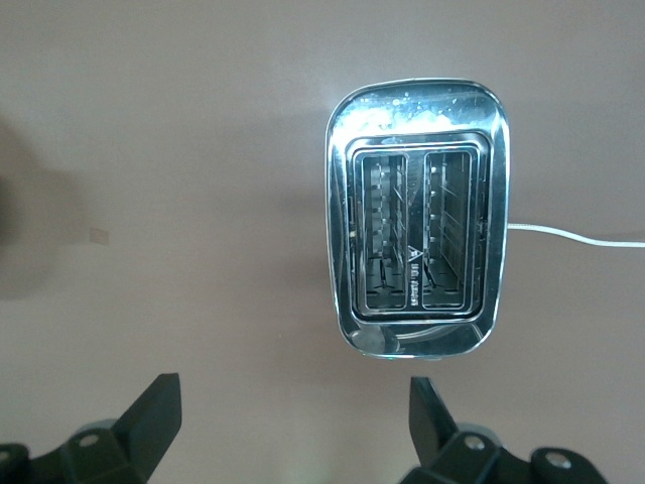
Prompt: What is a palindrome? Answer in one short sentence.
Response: A palindrome is a word or phrase that reads the same forwards and backwards.

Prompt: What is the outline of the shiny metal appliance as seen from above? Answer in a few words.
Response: A rectangle with rounded corners

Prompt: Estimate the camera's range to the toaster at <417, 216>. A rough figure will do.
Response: Around 339 mm.

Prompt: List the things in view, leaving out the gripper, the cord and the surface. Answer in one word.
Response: Toaster

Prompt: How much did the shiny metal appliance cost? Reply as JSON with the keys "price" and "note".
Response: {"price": null, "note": "The photo doesn't show what it cost, so I can't tell."}

